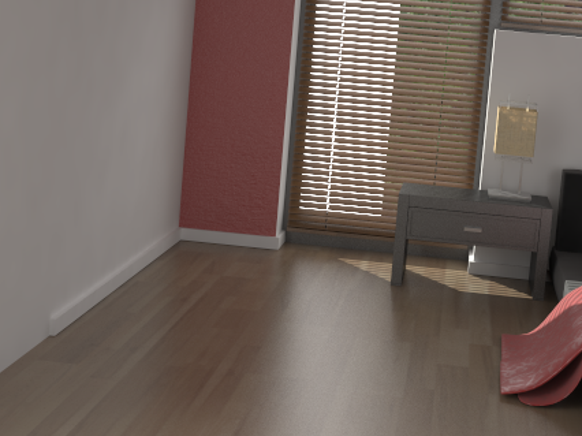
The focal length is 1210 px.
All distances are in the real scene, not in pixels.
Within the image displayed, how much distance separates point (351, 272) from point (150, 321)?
1380 millimetres

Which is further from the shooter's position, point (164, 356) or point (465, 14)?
point (465, 14)

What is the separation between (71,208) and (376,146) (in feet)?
7.02

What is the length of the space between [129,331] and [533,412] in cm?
151

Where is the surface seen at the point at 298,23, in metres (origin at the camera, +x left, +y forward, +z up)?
(-0.04, 6.17, 0.99)

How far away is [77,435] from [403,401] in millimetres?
1068

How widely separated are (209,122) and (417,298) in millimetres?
1493

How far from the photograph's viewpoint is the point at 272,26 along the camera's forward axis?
19.7 ft

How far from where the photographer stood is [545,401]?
13.1 ft

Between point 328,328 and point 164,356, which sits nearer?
point 164,356

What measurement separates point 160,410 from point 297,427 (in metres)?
0.41

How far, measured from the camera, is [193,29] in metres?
6.06

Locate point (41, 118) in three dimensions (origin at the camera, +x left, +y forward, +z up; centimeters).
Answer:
(82, 405, 33)

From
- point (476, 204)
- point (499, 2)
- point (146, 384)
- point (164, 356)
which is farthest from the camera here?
point (499, 2)

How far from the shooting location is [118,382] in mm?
3945

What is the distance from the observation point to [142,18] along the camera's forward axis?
5.12 meters

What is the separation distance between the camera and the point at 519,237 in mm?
5457

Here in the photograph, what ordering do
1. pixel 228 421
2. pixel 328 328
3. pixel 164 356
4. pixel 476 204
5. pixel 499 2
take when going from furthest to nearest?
pixel 499 2, pixel 476 204, pixel 328 328, pixel 164 356, pixel 228 421

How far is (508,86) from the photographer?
19.0ft

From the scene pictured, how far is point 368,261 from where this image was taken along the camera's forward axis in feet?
19.8

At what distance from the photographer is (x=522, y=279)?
591 cm

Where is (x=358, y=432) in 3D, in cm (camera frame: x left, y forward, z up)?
(-20, 364, -63)

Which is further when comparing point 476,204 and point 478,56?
point 478,56
